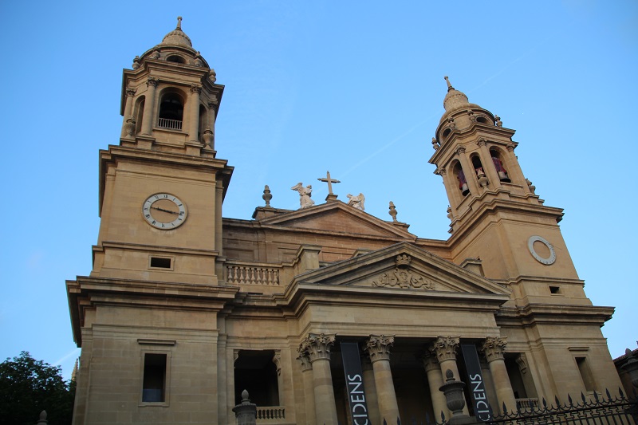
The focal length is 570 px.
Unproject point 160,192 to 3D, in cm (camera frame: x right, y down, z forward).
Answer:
(-603, -76, 2159)

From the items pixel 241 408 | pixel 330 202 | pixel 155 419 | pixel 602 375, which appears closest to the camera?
pixel 241 408

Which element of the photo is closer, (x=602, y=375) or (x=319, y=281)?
(x=319, y=281)

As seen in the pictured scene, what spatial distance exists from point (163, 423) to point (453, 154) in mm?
20899

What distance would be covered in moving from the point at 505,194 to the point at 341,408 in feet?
43.0

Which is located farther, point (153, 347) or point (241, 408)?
point (153, 347)

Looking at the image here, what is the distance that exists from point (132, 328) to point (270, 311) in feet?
15.6

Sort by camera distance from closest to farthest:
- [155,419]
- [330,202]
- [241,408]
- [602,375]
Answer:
[241,408], [155,419], [602,375], [330,202]

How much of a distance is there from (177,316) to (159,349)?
4.04 ft

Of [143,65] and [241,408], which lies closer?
[241,408]

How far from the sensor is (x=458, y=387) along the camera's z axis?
1223cm

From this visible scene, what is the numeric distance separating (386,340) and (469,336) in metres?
3.54

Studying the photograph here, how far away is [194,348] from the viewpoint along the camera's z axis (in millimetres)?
18344

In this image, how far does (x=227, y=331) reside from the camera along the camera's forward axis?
771 inches

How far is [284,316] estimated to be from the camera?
20.4 meters

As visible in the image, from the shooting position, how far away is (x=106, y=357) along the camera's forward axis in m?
17.2

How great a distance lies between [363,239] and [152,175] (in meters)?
10.3

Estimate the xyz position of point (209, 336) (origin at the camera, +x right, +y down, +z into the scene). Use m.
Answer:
(-3.62, 4.11, 18.72)

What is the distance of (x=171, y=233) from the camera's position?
20766 mm

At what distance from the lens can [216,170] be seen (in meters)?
22.9

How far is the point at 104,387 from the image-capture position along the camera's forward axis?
1675 centimetres

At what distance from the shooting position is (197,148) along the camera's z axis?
76.7ft

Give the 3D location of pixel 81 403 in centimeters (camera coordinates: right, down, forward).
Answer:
(-698, 563, 1667)
